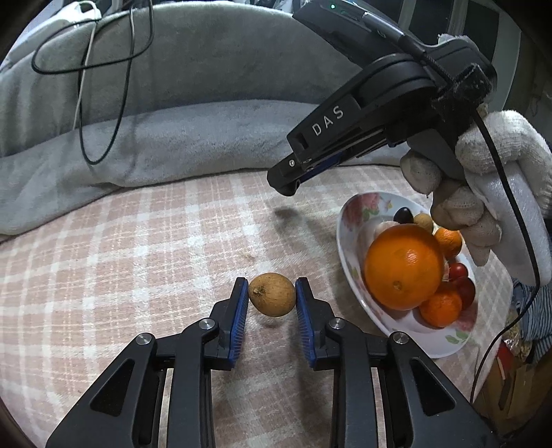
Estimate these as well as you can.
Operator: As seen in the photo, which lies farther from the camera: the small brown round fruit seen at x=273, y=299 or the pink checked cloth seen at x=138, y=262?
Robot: the pink checked cloth
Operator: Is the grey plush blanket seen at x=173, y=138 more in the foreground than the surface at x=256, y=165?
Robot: yes
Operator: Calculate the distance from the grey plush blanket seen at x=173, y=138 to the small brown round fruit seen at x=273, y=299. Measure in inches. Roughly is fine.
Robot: 7 inches
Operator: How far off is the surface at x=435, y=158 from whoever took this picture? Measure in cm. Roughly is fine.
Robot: 8 centimetres
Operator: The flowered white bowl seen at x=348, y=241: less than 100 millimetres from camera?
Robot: no
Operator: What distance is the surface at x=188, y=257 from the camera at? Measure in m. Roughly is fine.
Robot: 0.16 metres
